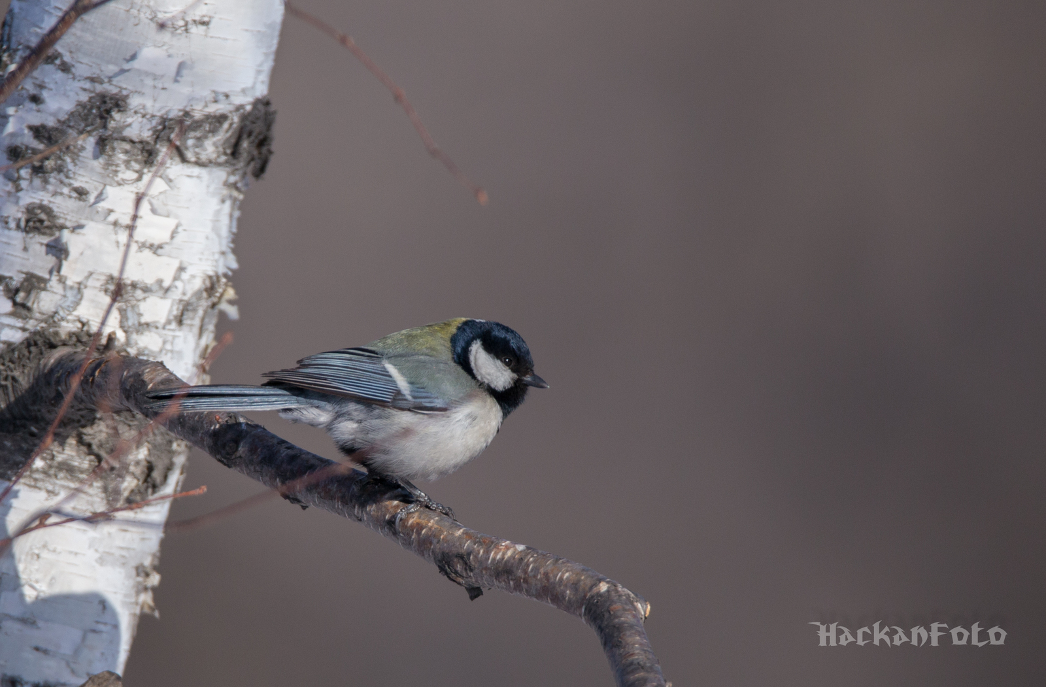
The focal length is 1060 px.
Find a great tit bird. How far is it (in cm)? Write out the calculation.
Pixel: (395, 397)
Opposite edges: (156, 409), (545, 387)
Span in pixels = √((545 − 156)² + (409 − 387)²) = 390 px
Actual span ≈ 13.2 cm
Distance = focal length × actual span / span in pixels = 1060 × 13.2 / 390 = 35.9 cm
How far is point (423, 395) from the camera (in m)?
0.362
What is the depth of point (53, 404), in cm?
33.3
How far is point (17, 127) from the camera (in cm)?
32.6
